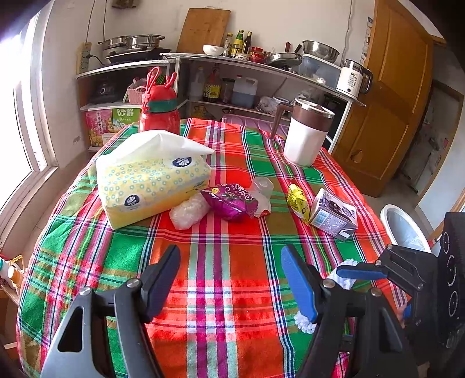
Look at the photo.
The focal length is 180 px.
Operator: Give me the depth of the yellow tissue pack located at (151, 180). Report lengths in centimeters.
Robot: 17.4cm
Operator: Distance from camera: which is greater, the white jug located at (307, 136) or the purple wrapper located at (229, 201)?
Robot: the white jug
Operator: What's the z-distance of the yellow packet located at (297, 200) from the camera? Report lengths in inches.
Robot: 8.8in
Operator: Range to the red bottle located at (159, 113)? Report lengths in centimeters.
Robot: 25.4cm
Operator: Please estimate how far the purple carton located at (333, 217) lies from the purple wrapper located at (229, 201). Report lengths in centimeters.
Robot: 14.3cm
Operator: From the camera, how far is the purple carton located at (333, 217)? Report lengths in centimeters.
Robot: 21.3cm
